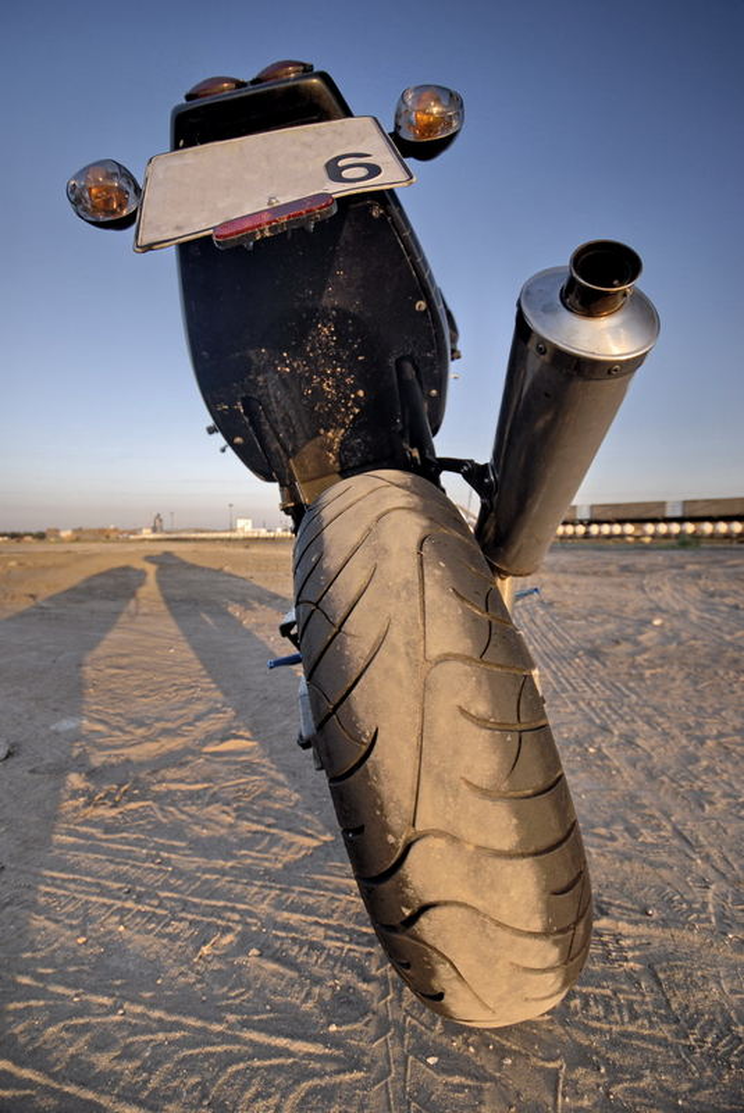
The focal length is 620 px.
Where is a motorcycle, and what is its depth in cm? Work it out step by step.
Pixel: (381, 507)
Edge pixels: (284, 61), (527, 1014)
Size in pixels = √((527 - 284)² + (1014 - 61)²) = 983 px
Actual size ≈ 88.8 cm
Depth = focal length × actual size / size in pixels = 620 × 88.8 / 983 = 56.0 cm
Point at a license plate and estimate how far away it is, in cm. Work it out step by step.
Pixel: (263, 177)
Edge pixels: (141, 207), (391, 143)
Size in pixels = √((391 - 141)² + (207 - 143)²) = 258 px
Actual size ≈ 26.5 cm
Depth = focal length × actual size / size in pixels = 620 × 26.5 / 258 = 63.7 cm
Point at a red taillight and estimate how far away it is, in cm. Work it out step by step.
Pixel: (274, 220)
Edge pixels: (213, 238), (335, 202)
Size in pixels = √((335 - 213)² + (238 - 202)²) = 127 px
Actual size ≈ 12.1 cm
Depth = focal length × actual size / size in pixels = 620 × 12.1 / 127 = 59.1 cm
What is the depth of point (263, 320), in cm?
81.8
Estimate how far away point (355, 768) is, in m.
0.477
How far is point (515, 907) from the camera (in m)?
0.469
